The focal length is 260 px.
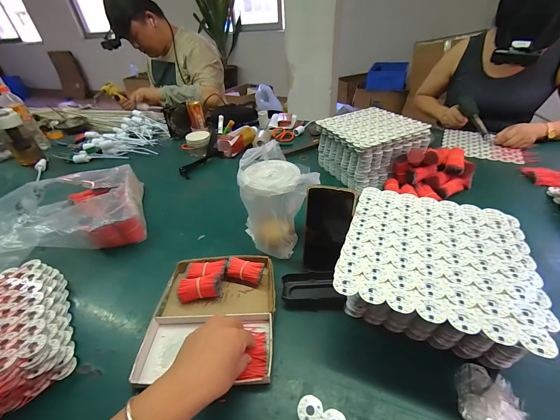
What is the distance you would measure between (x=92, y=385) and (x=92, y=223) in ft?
0.969

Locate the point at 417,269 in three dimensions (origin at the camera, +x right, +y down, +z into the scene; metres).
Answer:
(0.173, 0.075, 0.325)

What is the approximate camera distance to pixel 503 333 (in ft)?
0.848

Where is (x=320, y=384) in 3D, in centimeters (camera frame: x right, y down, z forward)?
(5.4, 23.3, 34.5)

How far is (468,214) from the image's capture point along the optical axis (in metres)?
0.398

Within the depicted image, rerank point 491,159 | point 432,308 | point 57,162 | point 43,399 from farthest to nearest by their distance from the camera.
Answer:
point 57,162 > point 491,159 > point 43,399 > point 432,308

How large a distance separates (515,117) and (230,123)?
103.0 cm

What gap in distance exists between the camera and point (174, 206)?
672mm

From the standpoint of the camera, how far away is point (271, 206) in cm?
44.9

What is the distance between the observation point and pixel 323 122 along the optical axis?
0.726 m

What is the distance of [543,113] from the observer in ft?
2.881

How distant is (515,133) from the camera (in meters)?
0.762

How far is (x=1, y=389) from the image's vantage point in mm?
326

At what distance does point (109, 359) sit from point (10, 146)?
87.7 centimetres

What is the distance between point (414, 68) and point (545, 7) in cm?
147.8

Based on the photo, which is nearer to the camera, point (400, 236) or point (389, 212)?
point (400, 236)

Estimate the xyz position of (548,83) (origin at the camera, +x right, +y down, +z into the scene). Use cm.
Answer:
(84.6, -39.9, 81.3)

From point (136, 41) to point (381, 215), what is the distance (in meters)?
1.156

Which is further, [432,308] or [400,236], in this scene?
[400,236]

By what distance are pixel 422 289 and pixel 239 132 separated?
29.04 inches

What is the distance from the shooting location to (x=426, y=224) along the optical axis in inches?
15.18

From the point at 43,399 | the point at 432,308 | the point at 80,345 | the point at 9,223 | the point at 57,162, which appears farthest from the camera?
the point at 57,162

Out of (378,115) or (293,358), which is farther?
(378,115)
